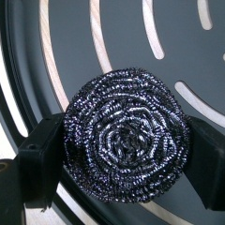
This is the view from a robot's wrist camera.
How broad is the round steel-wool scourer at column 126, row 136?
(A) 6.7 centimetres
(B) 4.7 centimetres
(B)

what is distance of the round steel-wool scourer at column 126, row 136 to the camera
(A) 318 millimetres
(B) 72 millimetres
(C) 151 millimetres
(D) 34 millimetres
(B)

